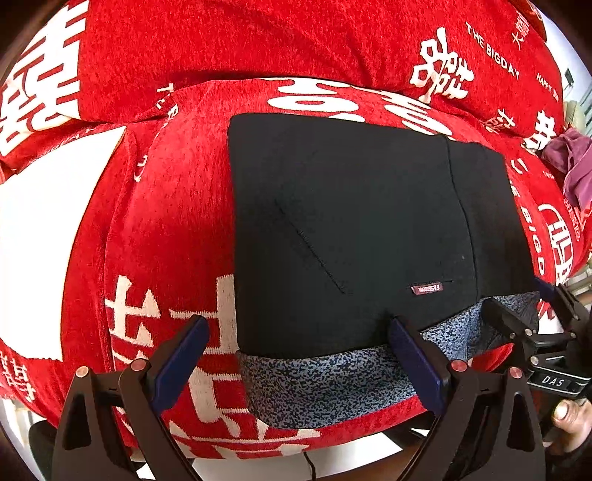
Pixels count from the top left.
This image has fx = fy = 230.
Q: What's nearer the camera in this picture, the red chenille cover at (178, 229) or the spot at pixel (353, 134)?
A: The spot at pixel (353, 134)
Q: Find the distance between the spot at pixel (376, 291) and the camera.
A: 0.115 m
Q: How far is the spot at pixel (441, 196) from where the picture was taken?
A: 0.136 m
